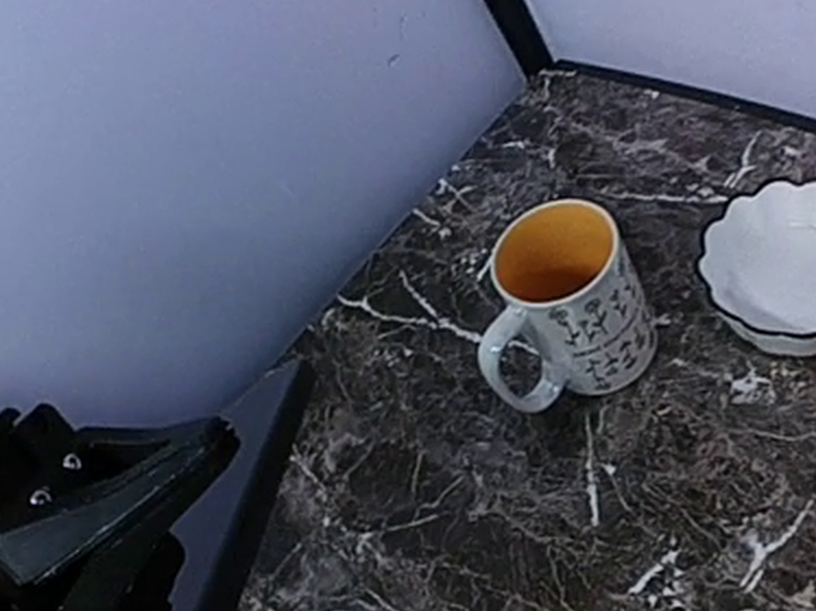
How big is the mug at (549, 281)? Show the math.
Real span ~ 13.1 cm
Edges: (530, 210), (578, 391)
Apparent span = sqrt((578 - 530)**2 + (391 - 210)**2) = 187 px
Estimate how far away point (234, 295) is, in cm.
73.1
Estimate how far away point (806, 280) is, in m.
0.467
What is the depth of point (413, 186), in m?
0.800
